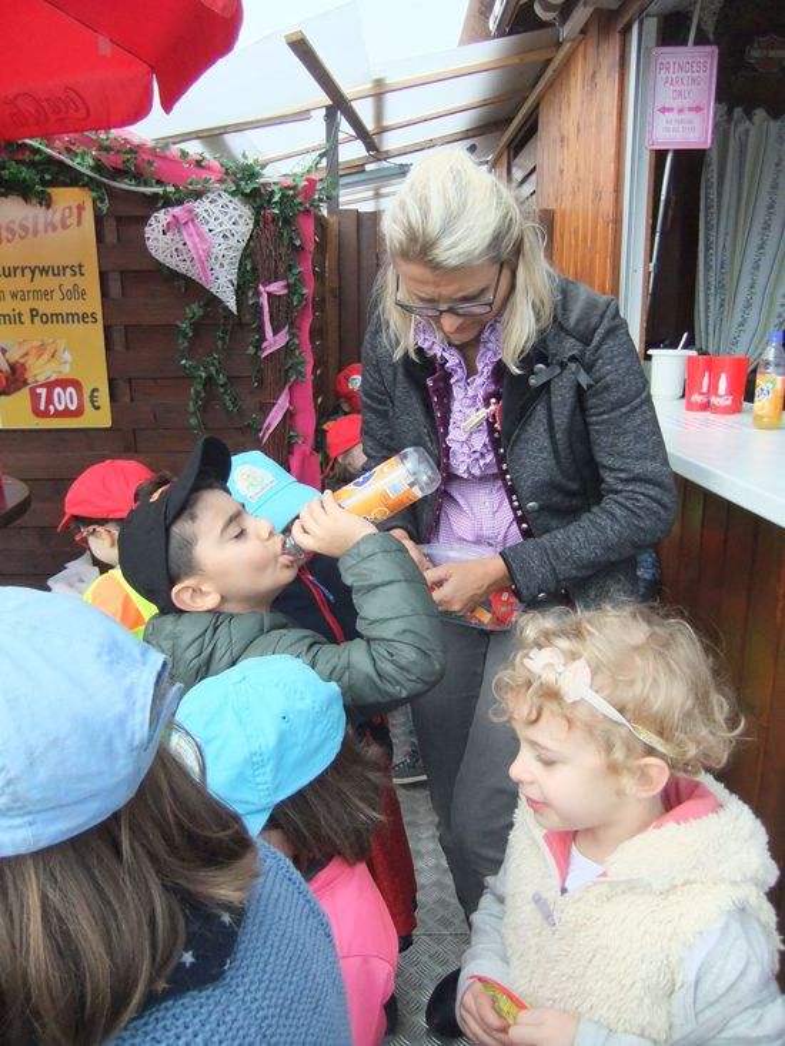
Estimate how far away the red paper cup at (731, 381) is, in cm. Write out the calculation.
Edges: (729, 355), (726, 415)
Actual size ≈ 21.7 cm
Size in the image = √((729 - 726)² + (415 - 355)²) = 60 px
Focal length ≈ 820 px
Depth = focal length · actual size / size in the image = 820 · 21.7 / 60 = 296.6 cm
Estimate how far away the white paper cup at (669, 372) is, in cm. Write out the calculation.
Edges: (671, 348), (671, 401)
Actual size ≈ 21.9 cm
Size in the image = 401 - 348 = 53 px
Depth = focal length · actual size / size in the image = 820 · 21.9 / 53 = 338.8 cm
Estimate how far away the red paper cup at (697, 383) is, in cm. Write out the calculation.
Edges: (698, 353), (696, 412)
Actual size ≈ 21.9 cm
Size in the image = √((698 - 696)² + (412 - 353)²) = 59 px
Depth = focal length · actual size / size in the image = 820 · 21.9 / 59 = 304.4 cm
